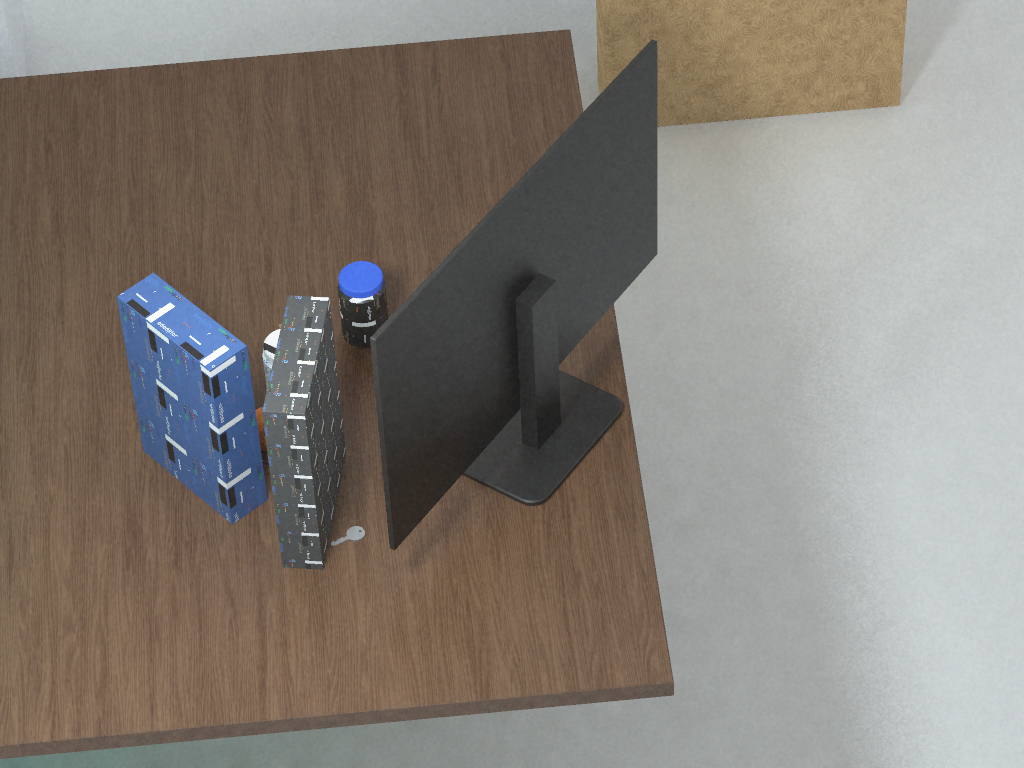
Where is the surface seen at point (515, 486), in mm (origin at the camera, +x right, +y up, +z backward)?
(5, -133, -4297)

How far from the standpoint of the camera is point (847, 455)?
17.239 feet

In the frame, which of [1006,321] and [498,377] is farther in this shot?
[1006,321]

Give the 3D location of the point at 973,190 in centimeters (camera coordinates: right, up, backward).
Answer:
(78.9, 33.1, -565.5)

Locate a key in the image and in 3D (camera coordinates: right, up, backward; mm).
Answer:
(351, 536), at (-207, -196, -4256)

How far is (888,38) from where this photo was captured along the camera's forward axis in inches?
223.74

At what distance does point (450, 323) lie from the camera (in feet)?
13.191

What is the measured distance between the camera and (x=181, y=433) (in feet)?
13.920

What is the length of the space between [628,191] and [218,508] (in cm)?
67.5

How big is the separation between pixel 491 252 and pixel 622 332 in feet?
4.699

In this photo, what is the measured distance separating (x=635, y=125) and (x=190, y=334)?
0.638 m

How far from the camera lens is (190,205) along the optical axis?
468.9 cm

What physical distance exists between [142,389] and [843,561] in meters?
1.328

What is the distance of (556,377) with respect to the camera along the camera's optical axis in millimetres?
4294

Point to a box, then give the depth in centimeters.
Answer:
(193, 397), 415.0 centimeters

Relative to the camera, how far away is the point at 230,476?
4219mm

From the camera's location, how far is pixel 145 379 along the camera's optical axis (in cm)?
423.5

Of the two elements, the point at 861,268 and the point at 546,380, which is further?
the point at 861,268

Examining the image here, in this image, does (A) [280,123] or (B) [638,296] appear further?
(B) [638,296]
